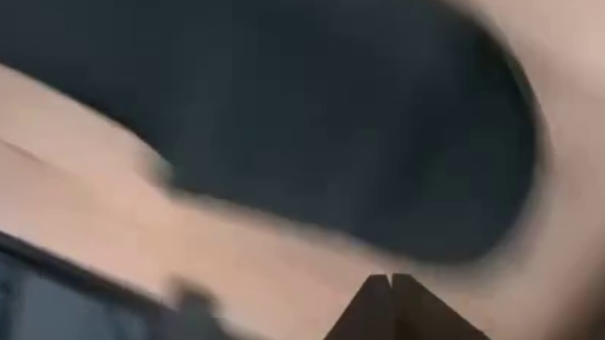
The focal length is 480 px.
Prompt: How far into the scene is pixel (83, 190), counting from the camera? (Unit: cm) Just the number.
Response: 28.9

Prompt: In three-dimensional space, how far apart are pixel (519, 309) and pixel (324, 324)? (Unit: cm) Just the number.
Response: 11.3

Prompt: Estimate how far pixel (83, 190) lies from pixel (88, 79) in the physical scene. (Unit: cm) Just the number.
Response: 9.1

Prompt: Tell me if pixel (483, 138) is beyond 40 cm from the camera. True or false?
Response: False.

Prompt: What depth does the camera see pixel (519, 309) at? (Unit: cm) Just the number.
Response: 24.9

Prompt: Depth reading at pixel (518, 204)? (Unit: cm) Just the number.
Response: 21.9

